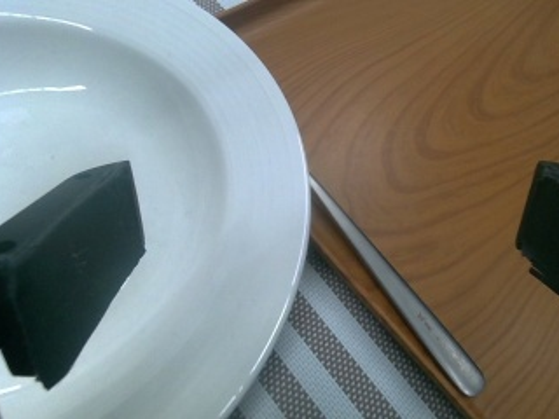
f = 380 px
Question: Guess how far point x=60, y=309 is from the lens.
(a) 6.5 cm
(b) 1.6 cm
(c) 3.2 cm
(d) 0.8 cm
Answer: (a) 6.5 cm

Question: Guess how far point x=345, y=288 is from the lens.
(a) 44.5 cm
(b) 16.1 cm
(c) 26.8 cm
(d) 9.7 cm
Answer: (b) 16.1 cm

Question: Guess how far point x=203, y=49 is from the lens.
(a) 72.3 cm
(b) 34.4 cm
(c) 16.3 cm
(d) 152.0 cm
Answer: (c) 16.3 cm

